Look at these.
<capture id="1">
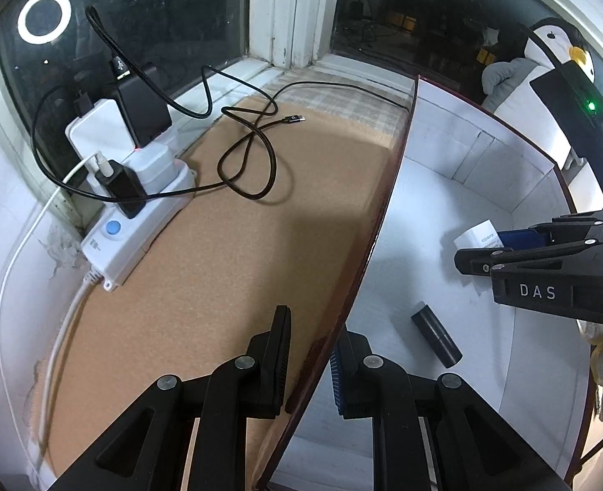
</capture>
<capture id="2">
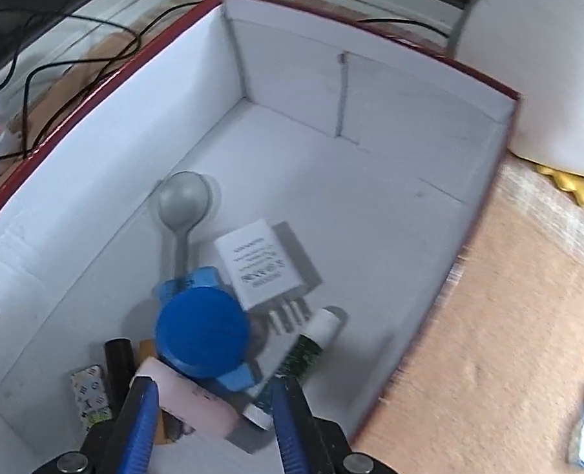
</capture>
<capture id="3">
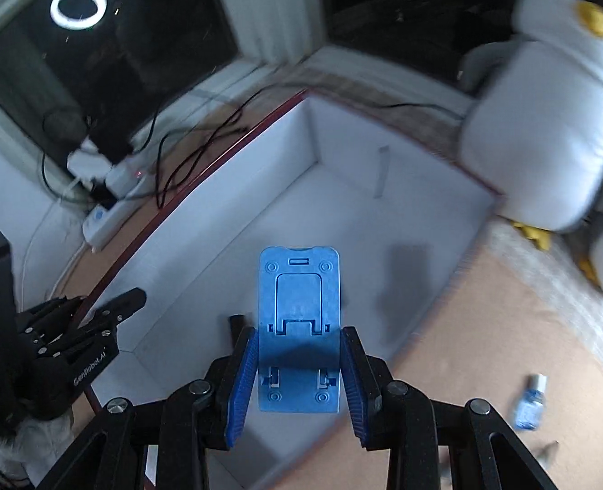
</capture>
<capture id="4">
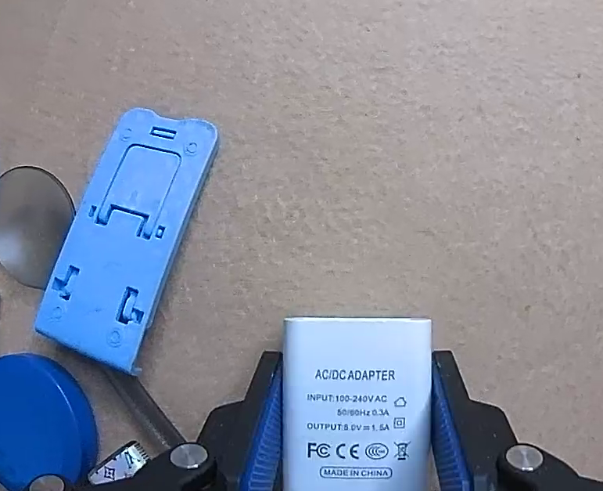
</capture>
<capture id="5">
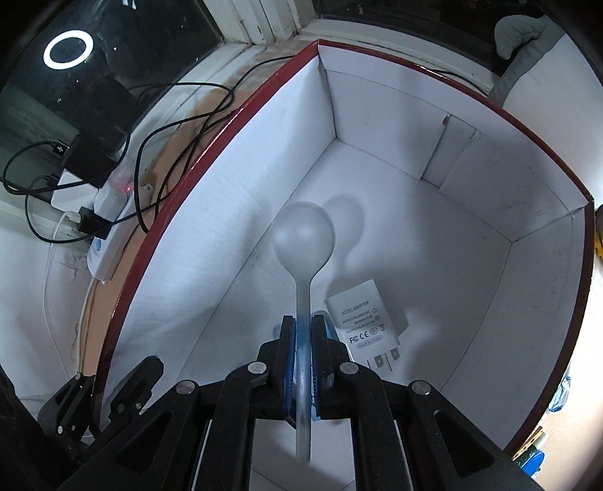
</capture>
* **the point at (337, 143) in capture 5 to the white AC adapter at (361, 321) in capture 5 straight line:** 147 millimeters.
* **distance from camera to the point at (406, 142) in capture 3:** 192 millimeters.
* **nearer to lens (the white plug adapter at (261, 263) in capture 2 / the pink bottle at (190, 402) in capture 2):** The pink bottle.
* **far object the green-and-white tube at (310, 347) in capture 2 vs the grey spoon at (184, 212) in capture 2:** The grey spoon.
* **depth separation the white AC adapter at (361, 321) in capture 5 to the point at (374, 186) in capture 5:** 36 millimeters.
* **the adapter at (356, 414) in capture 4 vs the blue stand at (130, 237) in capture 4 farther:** The blue stand.
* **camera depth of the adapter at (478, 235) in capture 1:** 155 millimeters.
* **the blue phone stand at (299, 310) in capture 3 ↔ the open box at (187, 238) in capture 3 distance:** 151 millimeters.
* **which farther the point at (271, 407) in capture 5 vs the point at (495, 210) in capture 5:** The point at (495, 210) in capture 5.
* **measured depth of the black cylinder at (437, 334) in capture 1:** 161 millimeters.
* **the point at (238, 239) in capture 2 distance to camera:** 224 millimeters.
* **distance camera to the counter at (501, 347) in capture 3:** 206 millimeters.
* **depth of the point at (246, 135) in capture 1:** 266 millimeters.
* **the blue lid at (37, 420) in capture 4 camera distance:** 129 millimeters.
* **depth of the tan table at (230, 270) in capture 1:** 191 millimeters.
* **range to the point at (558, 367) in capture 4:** 123 millimeters.
